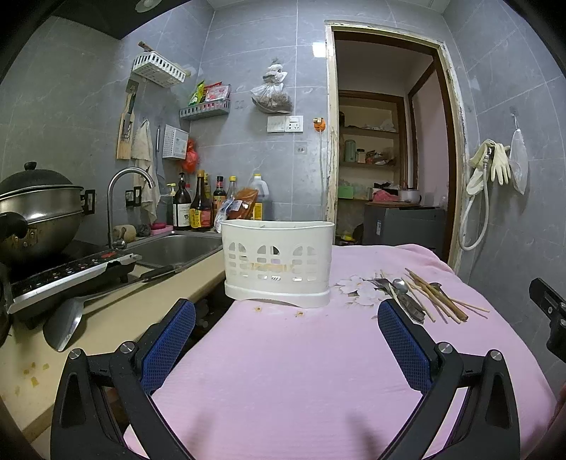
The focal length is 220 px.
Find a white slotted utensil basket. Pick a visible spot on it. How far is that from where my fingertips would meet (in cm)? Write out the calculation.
Where the fingertips would meet: at (283, 295), depth ≈ 13.1 cm
White slotted utensil basket: at (278, 263), depth ≈ 32.7 cm
Forward = object depth - fingertip depth = 32.7 - 13.1 = 19.6 cm
Right of the fingertips ≈ -0.9 cm
Down from the fingertips ≈ 0.2 cm
Straight-line distance = √(forward² + right² + down²) = √(19.6² + (-0.9)² + 0.2²) = 19.6 cm
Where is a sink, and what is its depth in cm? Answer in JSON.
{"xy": [170, 248], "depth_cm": 81.2}
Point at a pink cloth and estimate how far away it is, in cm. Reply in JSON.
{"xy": [301, 361], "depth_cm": 21.1}
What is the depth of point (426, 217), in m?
1.224
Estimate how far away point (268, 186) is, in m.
1.012
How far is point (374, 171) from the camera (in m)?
2.112
